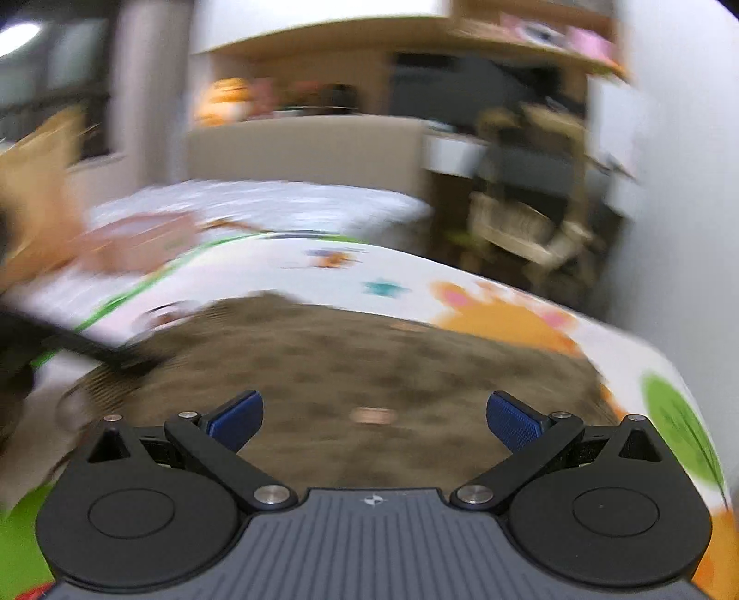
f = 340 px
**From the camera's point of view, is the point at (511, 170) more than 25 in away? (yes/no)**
Yes.

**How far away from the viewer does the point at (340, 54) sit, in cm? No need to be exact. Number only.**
165

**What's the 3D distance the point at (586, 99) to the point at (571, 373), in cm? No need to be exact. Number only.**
192

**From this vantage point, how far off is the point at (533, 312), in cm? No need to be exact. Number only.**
38

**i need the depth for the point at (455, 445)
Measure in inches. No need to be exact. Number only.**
7

